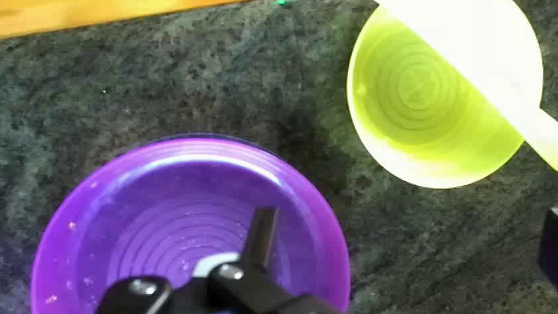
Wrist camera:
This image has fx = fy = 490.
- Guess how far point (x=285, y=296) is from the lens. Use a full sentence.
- The estimated depth of point (x=285, y=296) from the camera is 9.9 cm.
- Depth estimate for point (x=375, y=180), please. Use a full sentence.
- Seen from the camera, point (x=375, y=180) lies at a depth of 32.3 cm.
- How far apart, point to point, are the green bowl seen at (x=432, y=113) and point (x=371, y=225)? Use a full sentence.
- Going straight from the green bowl seen at (x=432, y=113) to point (x=371, y=225) covers 8.6 cm.
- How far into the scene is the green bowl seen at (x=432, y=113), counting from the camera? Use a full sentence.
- Measured from the camera, the green bowl seen at (x=432, y=113) is 32.0 cm away.
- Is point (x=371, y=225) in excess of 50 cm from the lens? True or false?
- false
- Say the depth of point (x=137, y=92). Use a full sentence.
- In this image, the depth of point (x=137, y=92) is roughly 29.8 cm.
